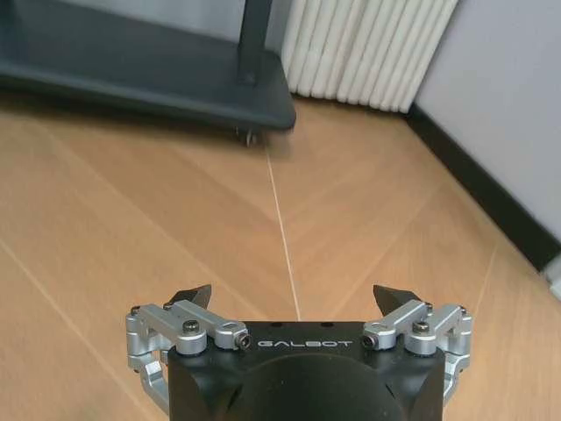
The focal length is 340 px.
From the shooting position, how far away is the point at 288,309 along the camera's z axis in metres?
0.389

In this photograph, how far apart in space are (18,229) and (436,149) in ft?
2.701

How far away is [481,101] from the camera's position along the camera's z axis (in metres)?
0.711

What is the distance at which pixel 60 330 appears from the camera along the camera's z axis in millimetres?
307

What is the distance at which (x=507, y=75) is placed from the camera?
2.151 feet

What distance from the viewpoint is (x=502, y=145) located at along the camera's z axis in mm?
657

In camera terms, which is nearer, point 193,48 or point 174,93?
point 174,93

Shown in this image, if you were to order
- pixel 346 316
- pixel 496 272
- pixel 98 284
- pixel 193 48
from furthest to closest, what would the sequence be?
pixel 193 48 → pixel 496 272 → pixel 346 316 → pixel 98 284

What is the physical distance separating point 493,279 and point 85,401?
547 millimetres

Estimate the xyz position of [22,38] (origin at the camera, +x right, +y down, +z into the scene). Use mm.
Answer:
(-423, -294, 567)

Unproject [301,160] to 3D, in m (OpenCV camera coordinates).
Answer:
(0.049, -0.102, 0.655)

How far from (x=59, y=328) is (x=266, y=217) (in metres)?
0.284

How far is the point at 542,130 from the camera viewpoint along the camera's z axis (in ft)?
1.923

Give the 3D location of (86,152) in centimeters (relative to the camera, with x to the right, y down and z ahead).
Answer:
(-28.7, -9.4, 51.4)

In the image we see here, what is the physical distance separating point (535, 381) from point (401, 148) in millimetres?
549

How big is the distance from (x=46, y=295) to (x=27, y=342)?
0.049m

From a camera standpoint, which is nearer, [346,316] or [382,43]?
[346,316]

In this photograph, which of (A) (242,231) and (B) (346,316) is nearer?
(B) (346,316)

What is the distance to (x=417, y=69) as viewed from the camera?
0.857 meters

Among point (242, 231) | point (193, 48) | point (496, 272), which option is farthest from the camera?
point (193, 48)

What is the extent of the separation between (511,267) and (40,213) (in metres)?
0.686

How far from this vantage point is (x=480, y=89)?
0.715 metres

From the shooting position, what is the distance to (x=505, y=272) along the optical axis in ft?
1.774
